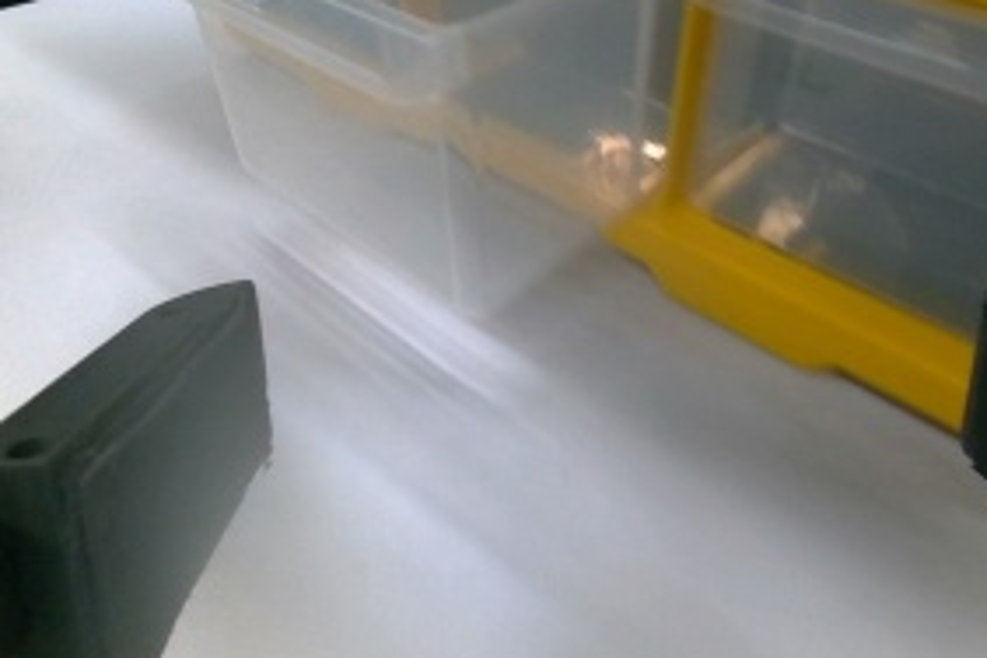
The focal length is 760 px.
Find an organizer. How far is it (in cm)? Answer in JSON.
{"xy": [428, 36], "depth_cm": 14.4}
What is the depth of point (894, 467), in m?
0.192
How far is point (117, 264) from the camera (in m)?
0.248
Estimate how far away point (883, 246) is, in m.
0.197
